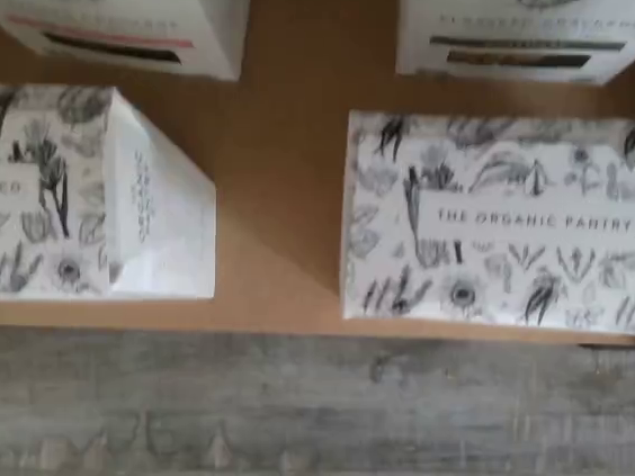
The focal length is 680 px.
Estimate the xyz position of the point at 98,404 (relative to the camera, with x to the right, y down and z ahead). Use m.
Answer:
(-0.144, 0.110, 0.452)

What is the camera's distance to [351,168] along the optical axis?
206 millimetres

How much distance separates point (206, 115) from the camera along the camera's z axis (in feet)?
1.294

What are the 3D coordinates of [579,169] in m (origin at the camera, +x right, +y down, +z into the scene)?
(0.078, -0.020, 0.202)

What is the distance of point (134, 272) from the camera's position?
0.225 meters

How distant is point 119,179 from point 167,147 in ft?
0.197

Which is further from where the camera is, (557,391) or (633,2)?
(557,391)

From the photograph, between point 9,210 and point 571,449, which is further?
point 571,449

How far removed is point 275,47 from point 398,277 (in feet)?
0.766

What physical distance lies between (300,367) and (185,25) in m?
0.234

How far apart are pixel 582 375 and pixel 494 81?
0.205m

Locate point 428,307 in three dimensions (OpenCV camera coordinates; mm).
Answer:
(33, 21, 203)

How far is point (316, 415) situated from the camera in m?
0.449

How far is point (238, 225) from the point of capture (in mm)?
391

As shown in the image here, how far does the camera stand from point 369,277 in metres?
0.203

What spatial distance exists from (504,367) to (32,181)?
339 mm

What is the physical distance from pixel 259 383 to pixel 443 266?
0.276 metres

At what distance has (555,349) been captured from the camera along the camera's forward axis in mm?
452

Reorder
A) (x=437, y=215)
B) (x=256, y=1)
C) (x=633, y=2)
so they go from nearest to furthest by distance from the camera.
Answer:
(x=437, y=215)
(x=633, y=2)
(x=256, y=1)

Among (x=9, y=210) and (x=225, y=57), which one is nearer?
(x=9, y=210)

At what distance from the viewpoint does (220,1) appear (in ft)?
1.078

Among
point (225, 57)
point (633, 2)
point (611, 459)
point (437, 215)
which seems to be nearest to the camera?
point (437, 215)

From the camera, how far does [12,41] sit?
0.399 m
